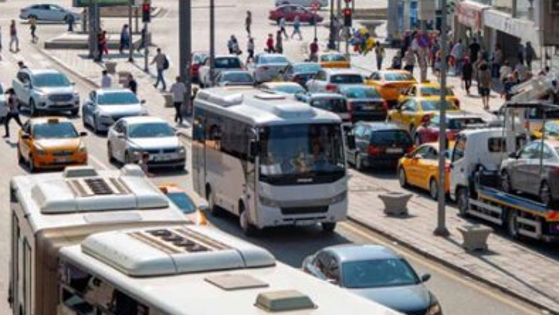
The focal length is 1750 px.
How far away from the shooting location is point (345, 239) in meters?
36.0

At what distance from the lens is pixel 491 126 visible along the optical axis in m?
40.3

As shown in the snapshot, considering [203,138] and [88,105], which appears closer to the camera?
[203,138]

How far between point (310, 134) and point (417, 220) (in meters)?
4.57

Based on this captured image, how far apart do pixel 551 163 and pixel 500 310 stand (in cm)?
600

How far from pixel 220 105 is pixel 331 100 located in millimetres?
15313

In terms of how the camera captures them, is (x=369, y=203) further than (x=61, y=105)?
No

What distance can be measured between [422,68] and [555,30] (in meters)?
10.6

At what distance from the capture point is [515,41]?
7253 centimetres

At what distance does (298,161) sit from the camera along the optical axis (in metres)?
34.8

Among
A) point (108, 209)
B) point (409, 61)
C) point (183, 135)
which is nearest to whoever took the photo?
point (108, 209)

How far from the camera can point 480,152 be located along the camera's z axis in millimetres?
38119

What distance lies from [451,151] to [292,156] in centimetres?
778

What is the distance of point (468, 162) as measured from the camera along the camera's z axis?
38.1m

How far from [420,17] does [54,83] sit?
19.4 meters

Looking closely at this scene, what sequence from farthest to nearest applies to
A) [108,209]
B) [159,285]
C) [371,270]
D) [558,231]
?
[558,231], [371,270], [108,209], [159,285]

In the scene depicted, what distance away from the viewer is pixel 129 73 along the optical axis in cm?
7170

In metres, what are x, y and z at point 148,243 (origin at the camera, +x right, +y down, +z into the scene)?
(-1.36, 0.89, 18.22)

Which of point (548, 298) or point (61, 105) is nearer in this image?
point (548, 298)

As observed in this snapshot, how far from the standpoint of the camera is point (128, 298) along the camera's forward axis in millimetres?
17183

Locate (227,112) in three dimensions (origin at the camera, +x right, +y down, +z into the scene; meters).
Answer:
(-1.09, -0.94, 36.72)

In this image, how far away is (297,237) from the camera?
36.0 m

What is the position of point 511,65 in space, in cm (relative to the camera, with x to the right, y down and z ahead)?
(955, -376, 7175)
